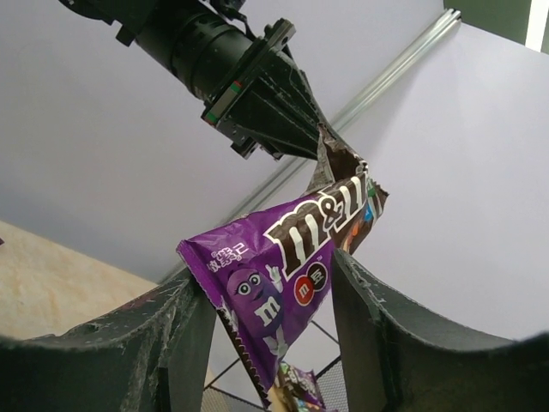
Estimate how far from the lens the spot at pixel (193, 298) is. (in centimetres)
10.5 cm

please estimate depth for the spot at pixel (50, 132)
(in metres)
0.590 m

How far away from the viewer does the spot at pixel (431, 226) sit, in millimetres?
700 mm

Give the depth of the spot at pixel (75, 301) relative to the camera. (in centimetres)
56.5 cm

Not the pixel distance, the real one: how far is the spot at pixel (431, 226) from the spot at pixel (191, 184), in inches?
19.3 in

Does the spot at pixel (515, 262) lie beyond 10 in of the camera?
Yes

